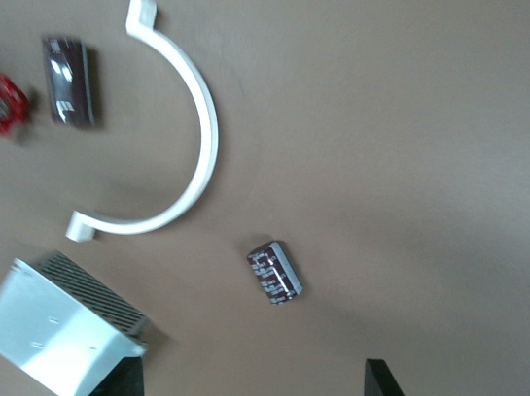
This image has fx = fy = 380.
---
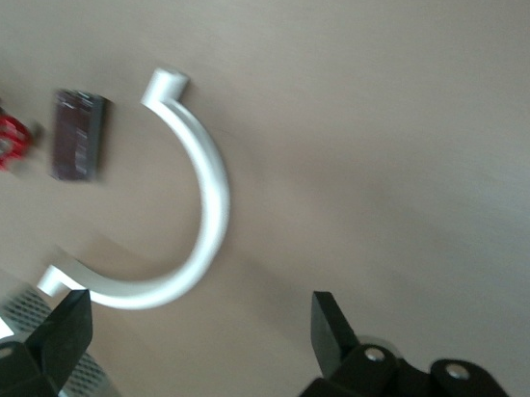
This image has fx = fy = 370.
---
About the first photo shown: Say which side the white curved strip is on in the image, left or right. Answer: Left
